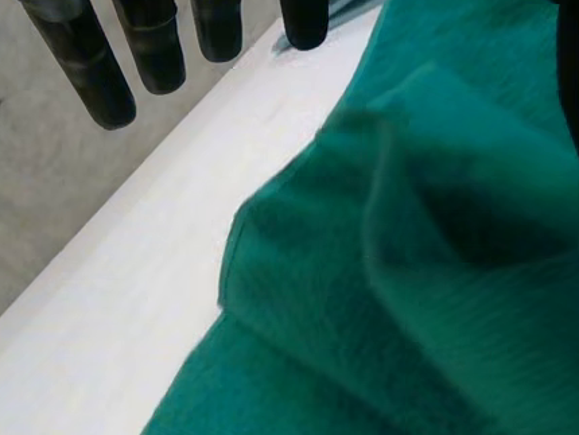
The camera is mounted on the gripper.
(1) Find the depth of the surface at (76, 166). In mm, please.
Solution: 704
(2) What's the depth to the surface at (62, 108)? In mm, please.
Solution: 698
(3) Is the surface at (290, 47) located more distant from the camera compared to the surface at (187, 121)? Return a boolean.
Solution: false
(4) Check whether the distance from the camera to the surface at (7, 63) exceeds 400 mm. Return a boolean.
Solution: true
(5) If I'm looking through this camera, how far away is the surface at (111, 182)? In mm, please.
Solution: 728
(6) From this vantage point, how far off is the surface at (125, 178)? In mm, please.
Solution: 740
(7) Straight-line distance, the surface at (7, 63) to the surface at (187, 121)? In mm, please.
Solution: 221
